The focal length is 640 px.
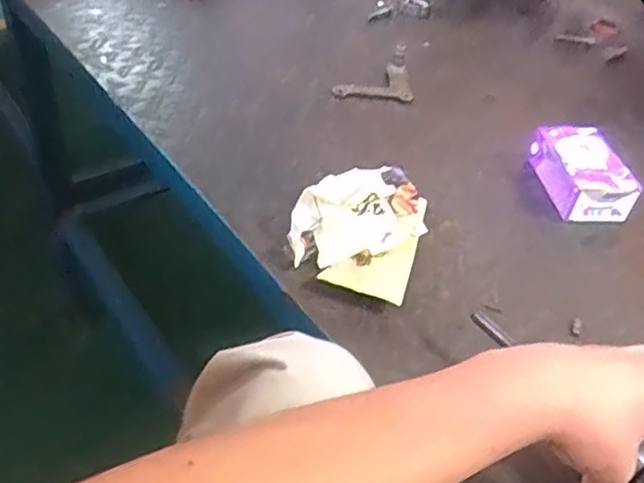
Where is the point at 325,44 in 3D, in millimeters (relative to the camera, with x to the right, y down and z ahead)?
(4, -254, 824)

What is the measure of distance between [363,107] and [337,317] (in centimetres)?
32.4

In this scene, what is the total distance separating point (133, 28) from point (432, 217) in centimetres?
49.9

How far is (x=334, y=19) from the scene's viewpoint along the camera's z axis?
34.93 inches

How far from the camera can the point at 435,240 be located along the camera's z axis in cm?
57.3

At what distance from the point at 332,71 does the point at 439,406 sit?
559mm

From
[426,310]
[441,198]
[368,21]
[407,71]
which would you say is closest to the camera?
[426,310]

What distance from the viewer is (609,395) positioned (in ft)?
1.06

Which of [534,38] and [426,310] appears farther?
[534,38]

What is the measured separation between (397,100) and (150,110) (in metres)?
0.28

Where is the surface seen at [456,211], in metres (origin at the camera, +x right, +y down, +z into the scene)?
(0.125, -0.028, 0.604)

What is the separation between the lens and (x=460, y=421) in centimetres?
29.4

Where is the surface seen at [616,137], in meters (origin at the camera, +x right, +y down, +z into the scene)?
(0.334, -0.118, 0.744)

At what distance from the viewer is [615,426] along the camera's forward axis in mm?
328

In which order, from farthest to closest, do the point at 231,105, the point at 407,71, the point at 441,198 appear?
1. the point at 407,71
2. the point at 231,105
3. the point at 441,198

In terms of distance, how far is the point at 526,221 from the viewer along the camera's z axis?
607mm

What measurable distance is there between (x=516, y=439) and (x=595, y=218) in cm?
37.3

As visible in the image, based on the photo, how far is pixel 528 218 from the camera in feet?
2.00

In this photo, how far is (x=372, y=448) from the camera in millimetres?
282

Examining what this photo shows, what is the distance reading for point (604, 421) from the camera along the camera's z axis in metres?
0.32

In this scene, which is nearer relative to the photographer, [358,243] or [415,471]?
[415,471]

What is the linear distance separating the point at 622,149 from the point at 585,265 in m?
0.22

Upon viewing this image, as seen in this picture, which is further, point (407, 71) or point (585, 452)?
point (407, 71)
